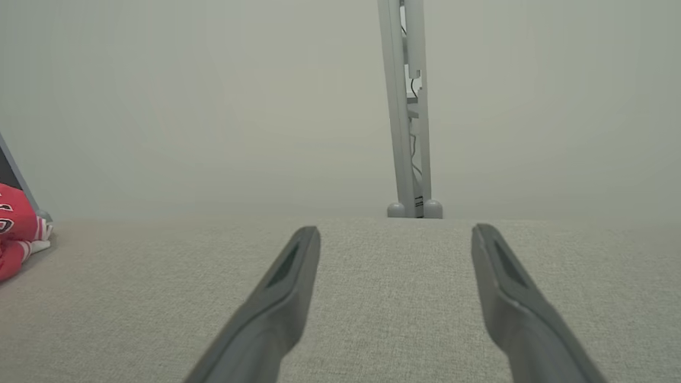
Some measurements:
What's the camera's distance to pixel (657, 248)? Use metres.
0.323 m
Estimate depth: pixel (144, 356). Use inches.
11.6 in
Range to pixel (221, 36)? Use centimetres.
74.3 cm
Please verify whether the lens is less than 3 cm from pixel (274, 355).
No
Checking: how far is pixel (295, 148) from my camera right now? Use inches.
31.4 in
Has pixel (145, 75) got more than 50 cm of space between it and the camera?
Yes
